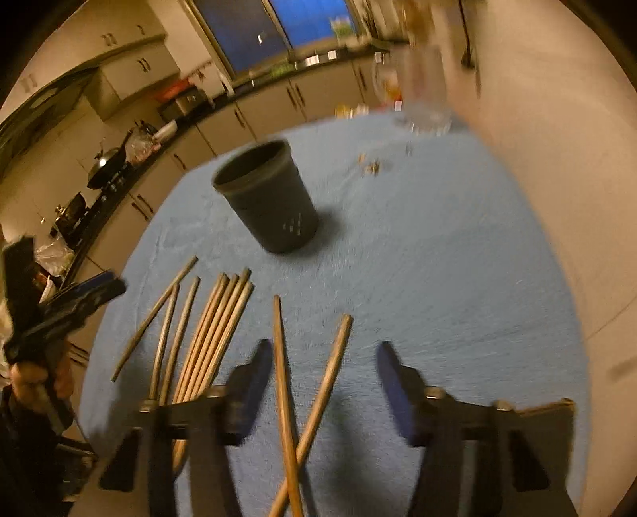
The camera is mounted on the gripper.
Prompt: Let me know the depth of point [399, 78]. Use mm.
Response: about 253 mm

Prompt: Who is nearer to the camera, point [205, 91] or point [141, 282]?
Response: point [141, 282]

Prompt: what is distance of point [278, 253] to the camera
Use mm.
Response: about 258 mm

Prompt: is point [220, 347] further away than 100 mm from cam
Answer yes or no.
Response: yes

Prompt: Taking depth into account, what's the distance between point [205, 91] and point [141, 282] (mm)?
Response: about 1994 mm

